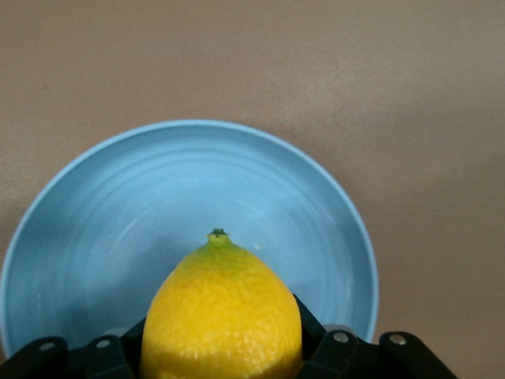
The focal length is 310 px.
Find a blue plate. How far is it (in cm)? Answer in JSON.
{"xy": [104, 233], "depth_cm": 16.4}
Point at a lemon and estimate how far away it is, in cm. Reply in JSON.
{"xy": [223, 317], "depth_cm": 9.2}
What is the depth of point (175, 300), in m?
0.099
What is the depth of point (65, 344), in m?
0.104
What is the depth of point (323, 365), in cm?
8.9
